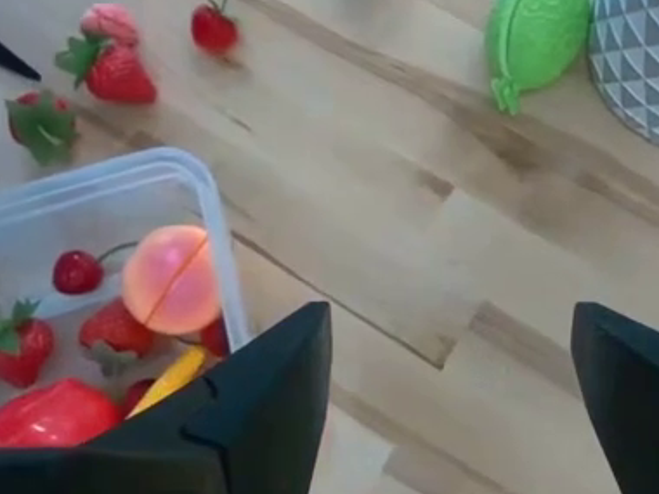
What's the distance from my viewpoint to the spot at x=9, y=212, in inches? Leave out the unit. 11.0
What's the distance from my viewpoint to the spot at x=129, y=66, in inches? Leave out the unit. 12.9
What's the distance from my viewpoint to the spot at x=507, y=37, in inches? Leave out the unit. 10.8
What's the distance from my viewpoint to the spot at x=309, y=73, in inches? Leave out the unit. 13.1
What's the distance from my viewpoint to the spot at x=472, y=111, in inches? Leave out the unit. 12.1
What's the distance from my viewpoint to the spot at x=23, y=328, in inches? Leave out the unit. 12.2
